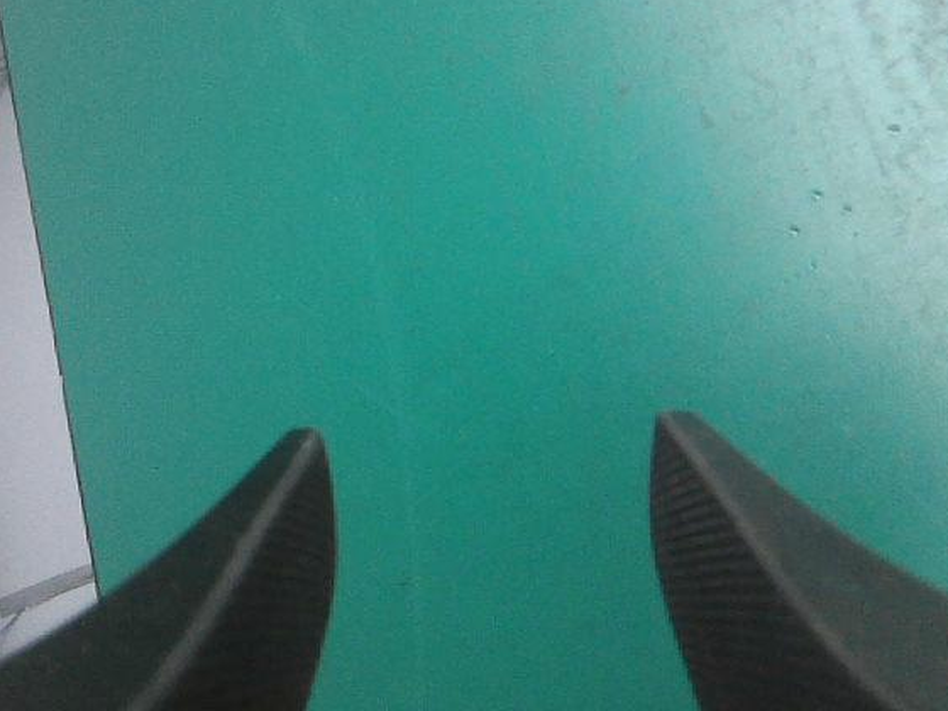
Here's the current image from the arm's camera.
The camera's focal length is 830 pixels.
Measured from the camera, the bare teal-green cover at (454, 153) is 329 millimetres away.
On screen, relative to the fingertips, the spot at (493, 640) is lower.
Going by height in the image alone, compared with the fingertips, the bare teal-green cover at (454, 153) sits higher.
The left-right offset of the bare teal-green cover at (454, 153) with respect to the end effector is 9 millimetres left.
